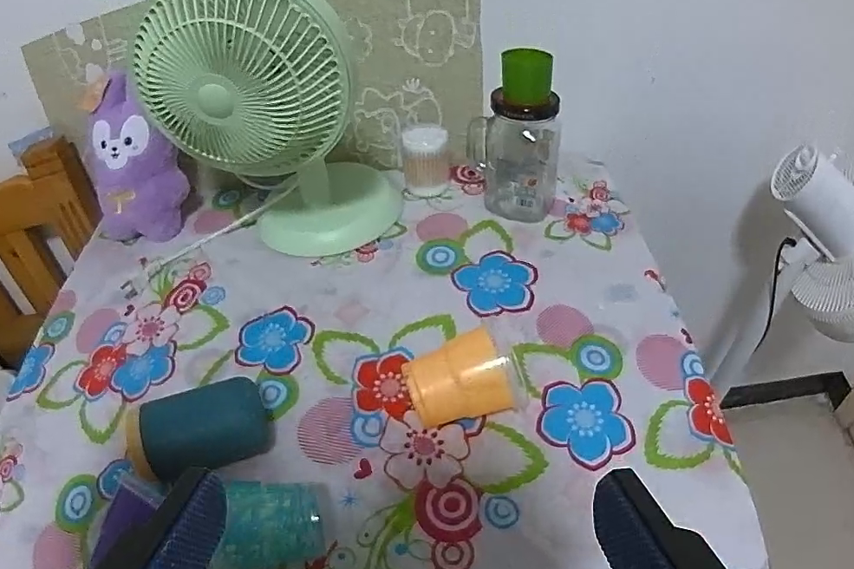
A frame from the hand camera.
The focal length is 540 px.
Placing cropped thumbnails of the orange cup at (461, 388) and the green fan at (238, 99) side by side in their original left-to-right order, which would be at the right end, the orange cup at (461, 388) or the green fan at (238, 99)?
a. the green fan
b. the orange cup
b
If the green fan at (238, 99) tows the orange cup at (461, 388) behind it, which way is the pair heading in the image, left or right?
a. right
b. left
b
